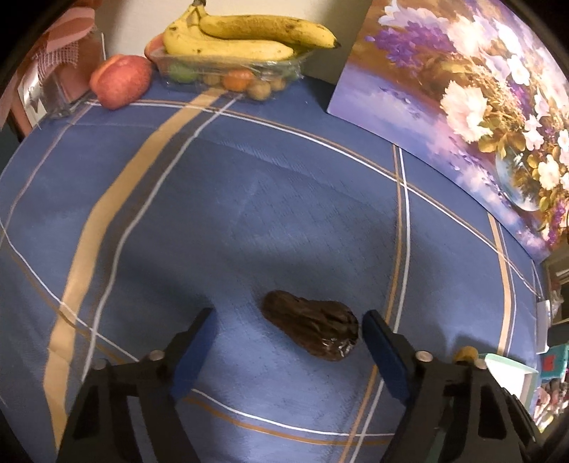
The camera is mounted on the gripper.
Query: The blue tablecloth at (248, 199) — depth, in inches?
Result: 5.8 inches
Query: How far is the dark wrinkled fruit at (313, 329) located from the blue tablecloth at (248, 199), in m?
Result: 0.096 meters
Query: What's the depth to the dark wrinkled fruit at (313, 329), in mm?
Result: 103 millimeters
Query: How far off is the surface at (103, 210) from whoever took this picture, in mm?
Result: 122 millimeters
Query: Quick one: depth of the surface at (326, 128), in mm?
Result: 198 millimeters
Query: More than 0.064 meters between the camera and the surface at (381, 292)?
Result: yep
